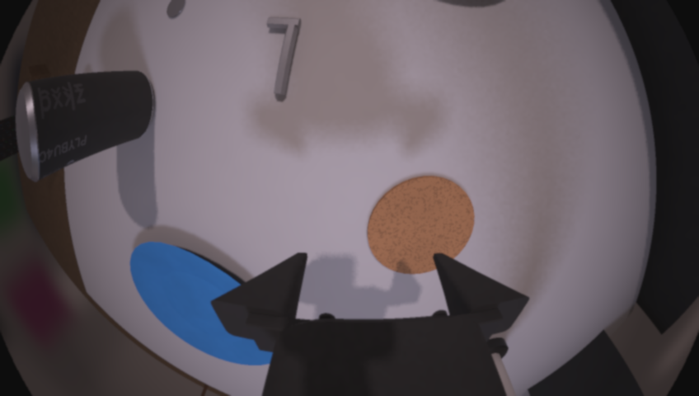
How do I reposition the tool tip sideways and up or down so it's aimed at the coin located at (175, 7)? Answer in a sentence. I'd say 0.158 m to the left and 0.175 m up.
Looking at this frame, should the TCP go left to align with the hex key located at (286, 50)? Yes
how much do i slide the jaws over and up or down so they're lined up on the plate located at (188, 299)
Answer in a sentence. You'd go 0.223 m to the left and 0.141 m down.
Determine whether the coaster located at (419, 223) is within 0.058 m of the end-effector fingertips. No
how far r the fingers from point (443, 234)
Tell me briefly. Something like 0.097 m.
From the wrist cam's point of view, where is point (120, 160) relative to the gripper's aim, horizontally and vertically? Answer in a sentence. Slide 0.260 m to the left and 0.045 m up.
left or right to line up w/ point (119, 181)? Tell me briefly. Left, as far as I can tell.
